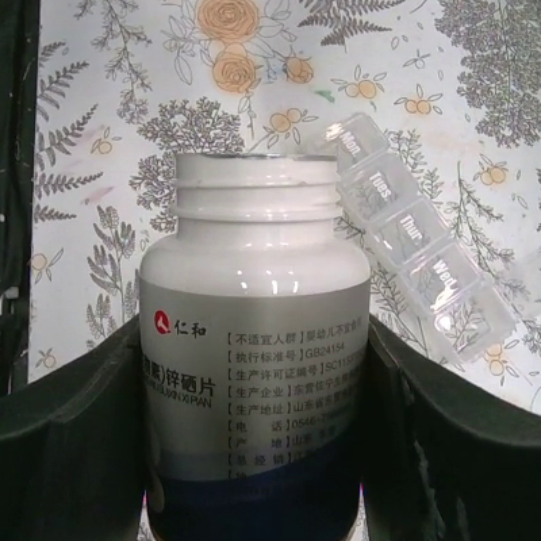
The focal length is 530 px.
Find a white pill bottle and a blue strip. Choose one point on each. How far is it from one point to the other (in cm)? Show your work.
White pill bottle: pixel (256, 296), depth: about 9.4 cm
Blue strip: pixel (280, 517), depth: about 10.4 cm
Gap across the image: about 4.5 cm
Depth gap = 10.4 - 9.4 = 1.0 cm
Distance = sqrt(gap across the image^2 + depth gap^2) = sqrt(4.5^2 + 1.0^2) = 4.6 cm
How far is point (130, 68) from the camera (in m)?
0.31
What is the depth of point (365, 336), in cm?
11.3
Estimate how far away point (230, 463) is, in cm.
10.1
